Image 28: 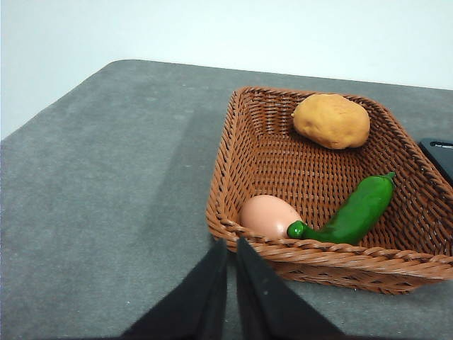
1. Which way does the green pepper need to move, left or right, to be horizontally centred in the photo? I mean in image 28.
Left.
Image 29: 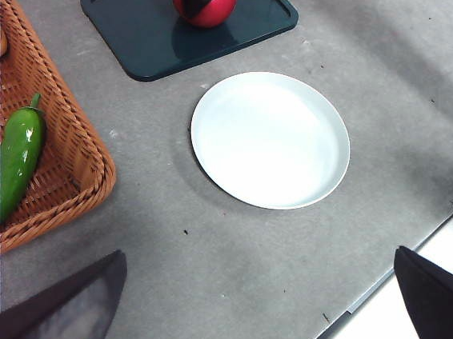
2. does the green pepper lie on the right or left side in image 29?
Left.
